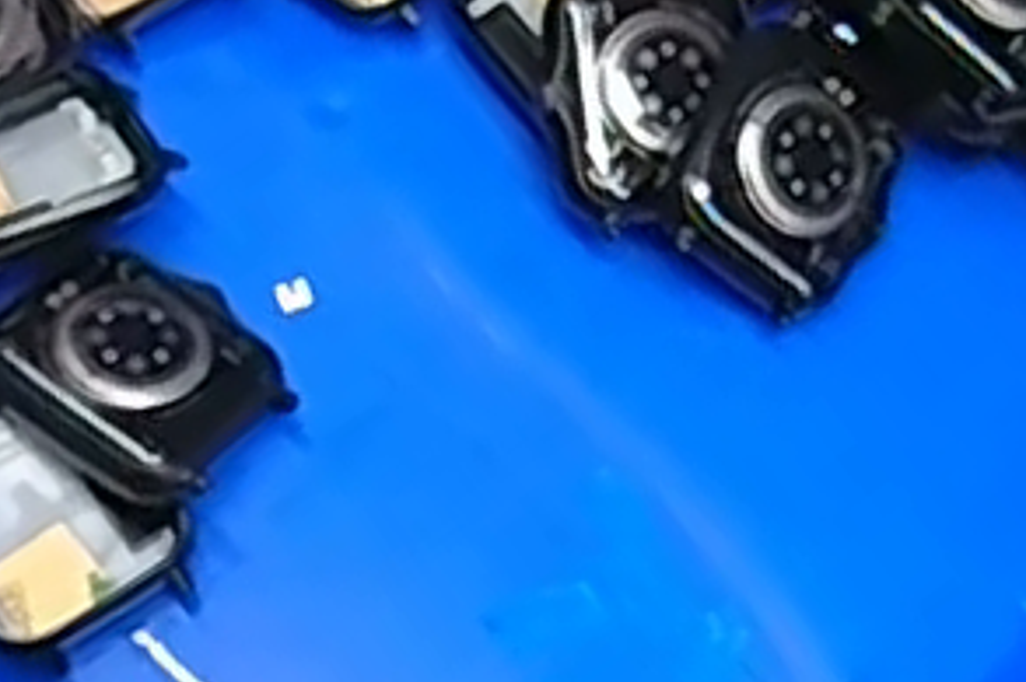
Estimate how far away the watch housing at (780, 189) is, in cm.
33.4
